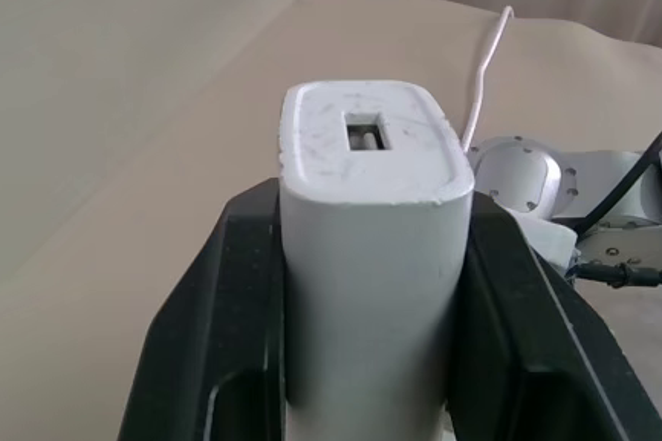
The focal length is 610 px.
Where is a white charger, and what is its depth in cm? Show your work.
Pixel: (372, 244)
Opposite edges: (288, 281), (459, 277)
Apparent size = sqrt((459 - 288)^2 + (281 - 277)^2) = 171 px
Real size: about 2.0 cm
Depth = focal length * real size / apparent size = 610 * 2.0 / 171 = 7.1 cm
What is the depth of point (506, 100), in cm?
55.6
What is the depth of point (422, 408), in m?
0.08
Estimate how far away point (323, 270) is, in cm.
6.8
